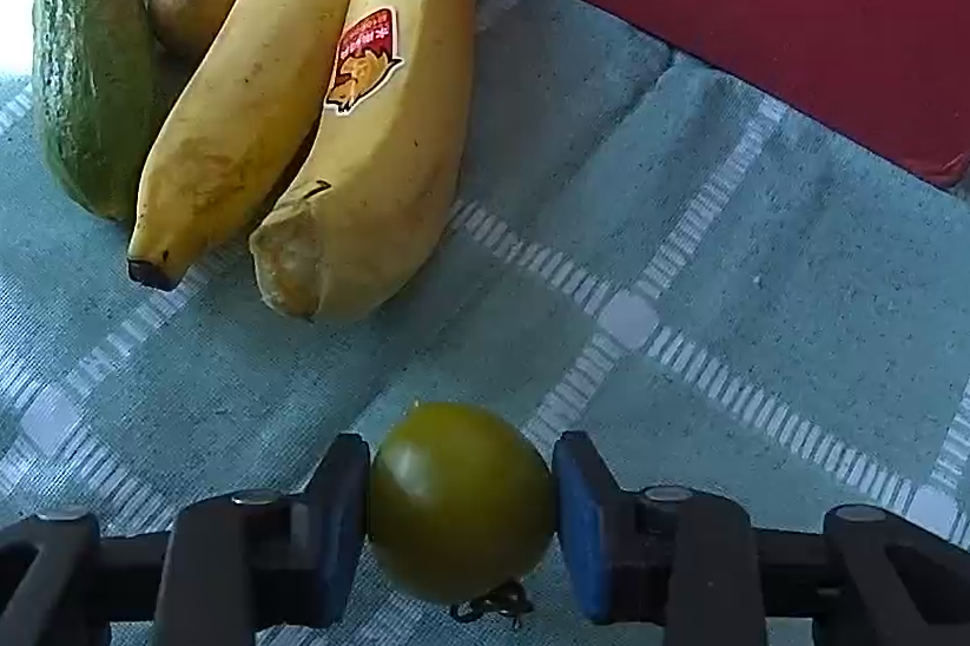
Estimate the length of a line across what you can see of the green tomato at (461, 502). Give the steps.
Real size ≈ 3.2 cm
Endpoints: (428, 601), (492, 412)
Size in the image = √((492 − 428)² + (601 − 412)²) = 200 px
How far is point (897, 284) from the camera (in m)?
0.22
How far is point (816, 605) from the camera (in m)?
0.08
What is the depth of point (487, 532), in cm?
12.7
